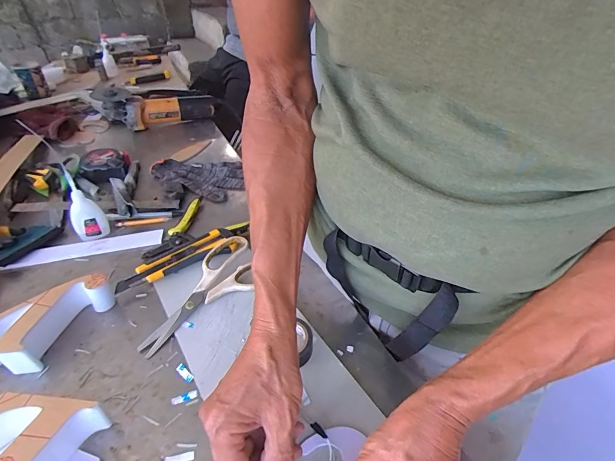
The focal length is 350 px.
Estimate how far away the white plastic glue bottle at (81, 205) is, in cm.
52.0
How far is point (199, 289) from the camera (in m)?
0.430
